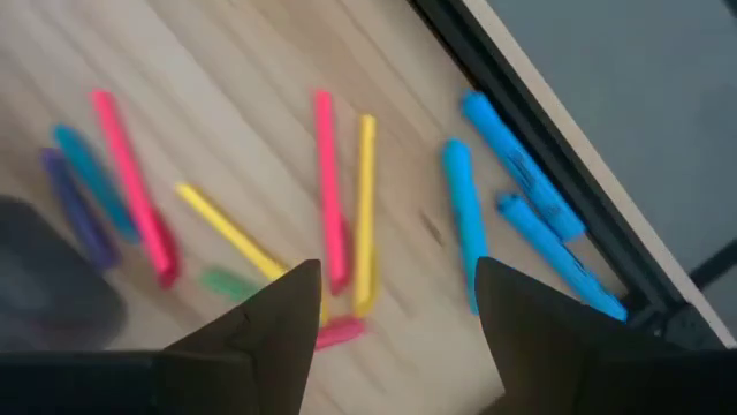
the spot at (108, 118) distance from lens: 24.4 centimetres
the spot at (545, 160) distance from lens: 24.5 centimetres
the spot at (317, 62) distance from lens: 24.9 centimetres
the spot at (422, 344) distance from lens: 27.2 centimetres
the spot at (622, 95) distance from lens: 29.3 centimetres
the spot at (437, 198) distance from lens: 26.1 centimetres
